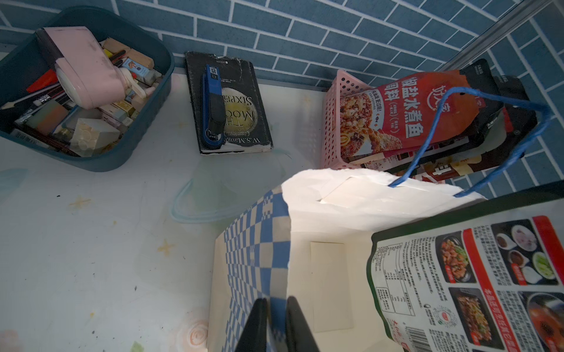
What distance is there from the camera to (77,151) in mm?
280

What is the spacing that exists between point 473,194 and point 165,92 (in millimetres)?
445

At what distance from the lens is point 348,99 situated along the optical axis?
0.494 meters

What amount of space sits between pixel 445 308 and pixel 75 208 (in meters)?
0.481

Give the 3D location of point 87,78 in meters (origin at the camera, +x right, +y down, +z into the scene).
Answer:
(-0.256, -0.140, 0.269)

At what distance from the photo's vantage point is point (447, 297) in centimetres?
20.1

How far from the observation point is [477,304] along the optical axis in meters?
0.182

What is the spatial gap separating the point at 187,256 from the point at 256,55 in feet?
1.375

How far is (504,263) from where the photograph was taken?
165 mm

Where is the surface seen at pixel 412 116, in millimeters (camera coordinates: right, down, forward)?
(283, -139, 408)

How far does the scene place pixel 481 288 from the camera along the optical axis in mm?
179

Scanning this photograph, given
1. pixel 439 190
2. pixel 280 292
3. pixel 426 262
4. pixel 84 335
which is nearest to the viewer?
pixel 280 292

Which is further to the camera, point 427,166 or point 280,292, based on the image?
point 427,166

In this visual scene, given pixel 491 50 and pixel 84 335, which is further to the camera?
pixel 491 50

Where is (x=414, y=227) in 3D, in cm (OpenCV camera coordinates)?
(16.1, 4.3, 22.8)

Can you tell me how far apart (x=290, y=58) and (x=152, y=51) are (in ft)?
0.959

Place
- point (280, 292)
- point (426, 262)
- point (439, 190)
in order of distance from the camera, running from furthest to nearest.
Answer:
point (426, 262) > point (439, 190) > point (280, 292)

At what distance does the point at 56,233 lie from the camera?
269mm

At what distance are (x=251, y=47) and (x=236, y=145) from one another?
21.4 cm

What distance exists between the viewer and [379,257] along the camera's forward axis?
27.9 centimetres

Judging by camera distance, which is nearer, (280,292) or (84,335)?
(280,292)

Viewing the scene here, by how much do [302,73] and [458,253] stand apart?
49.8 centimetres

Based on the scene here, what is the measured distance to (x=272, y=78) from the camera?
20.65 inches
